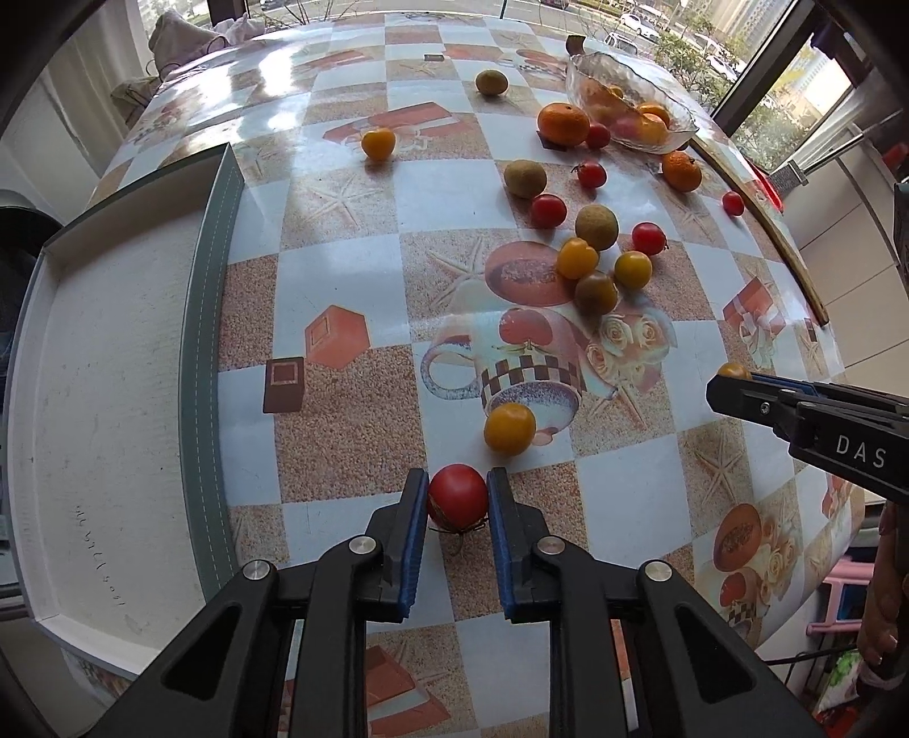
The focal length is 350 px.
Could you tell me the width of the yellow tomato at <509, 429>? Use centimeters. ~2 cm
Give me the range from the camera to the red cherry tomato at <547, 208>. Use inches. ~7 in
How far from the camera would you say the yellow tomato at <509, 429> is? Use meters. ~0.14 m
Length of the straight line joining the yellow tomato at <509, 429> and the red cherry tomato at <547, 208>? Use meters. ~0.12 m
